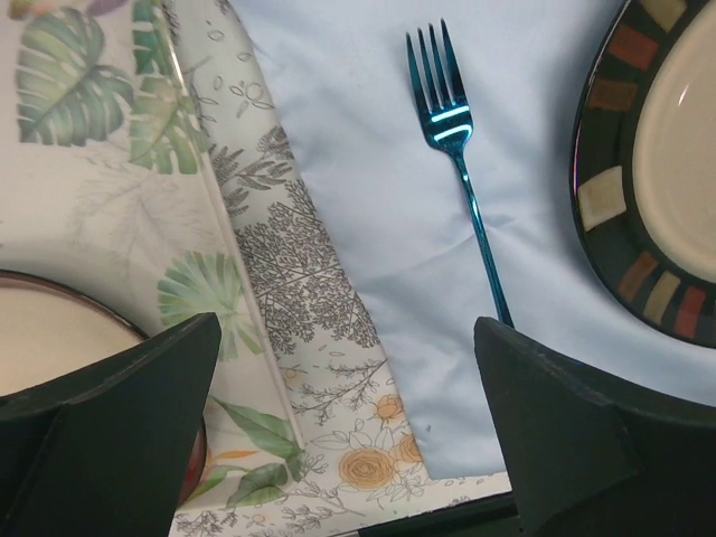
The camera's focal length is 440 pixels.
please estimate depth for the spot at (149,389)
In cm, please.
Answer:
The depth is 10.0 centimetres.
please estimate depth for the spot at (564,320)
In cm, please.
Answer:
The depth is 25.3 centimetres.
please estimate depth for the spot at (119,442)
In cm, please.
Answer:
The depth is 8.7 centimetres.
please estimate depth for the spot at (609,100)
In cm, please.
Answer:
The depth is 18.7 centimetres.
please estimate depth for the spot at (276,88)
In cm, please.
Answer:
The depth is 20.7 centimetres.
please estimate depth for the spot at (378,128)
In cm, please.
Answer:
The depth is 21.4 centimetres.
